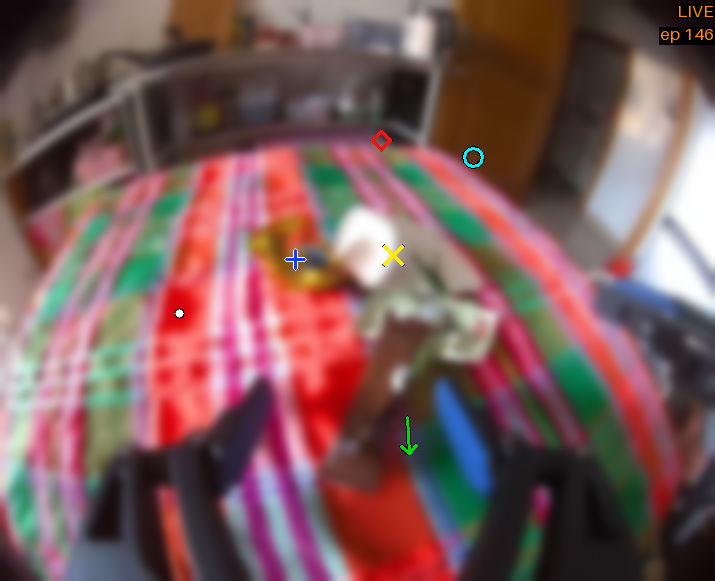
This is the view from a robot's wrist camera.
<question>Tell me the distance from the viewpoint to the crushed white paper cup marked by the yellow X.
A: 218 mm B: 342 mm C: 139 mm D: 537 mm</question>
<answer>C</answer>
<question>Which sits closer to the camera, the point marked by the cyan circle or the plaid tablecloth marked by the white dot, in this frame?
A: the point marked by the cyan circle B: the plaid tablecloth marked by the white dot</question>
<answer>B</answer>
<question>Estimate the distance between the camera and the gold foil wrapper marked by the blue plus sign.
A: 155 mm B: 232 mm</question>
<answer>A</answer>
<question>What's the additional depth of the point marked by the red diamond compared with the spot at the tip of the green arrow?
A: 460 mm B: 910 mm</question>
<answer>B</answer>
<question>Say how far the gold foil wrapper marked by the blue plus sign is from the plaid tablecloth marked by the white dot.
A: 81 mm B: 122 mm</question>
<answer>A</answer>
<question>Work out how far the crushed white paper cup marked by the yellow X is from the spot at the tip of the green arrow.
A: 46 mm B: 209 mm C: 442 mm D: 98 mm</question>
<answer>D</answer>
